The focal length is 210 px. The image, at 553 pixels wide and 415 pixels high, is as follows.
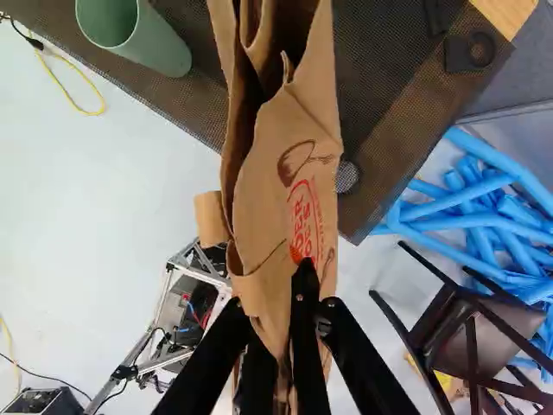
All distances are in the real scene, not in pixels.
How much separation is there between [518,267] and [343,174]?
1.45 m

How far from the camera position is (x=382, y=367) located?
3.52 inches

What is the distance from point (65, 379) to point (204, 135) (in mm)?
2367

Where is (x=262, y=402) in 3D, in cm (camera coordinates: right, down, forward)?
(-0.9, 7.2, 7.9)

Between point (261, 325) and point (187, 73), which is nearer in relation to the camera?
point (261, 325)

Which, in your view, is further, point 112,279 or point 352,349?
point 112,279

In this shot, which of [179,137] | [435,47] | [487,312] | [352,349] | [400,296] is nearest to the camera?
[352,349]

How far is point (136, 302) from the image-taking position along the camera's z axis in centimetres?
132.3

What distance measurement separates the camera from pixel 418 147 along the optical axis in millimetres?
436

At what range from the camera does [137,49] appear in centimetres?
27.5

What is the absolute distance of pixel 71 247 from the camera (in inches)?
47.87

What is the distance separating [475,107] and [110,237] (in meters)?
1.91

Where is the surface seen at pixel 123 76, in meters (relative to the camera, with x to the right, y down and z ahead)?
(-0.331, -0.285, 0.408)

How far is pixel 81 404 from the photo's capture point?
155.1cm

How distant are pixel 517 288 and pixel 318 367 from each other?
1478mm

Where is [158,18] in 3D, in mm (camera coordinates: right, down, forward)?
(-182, -283, 284)

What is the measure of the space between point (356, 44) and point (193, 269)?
2.189ft

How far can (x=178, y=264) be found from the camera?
59.9 cm

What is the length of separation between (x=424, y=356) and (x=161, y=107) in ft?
4.00

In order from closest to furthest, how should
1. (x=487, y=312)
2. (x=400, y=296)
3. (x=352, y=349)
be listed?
(x=352, y=349)
(x=487, y=312)
(x=400, y=296)

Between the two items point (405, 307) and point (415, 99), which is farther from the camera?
point (405, 307)

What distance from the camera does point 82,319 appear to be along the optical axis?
1.35m

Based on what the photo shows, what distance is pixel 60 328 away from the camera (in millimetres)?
1373
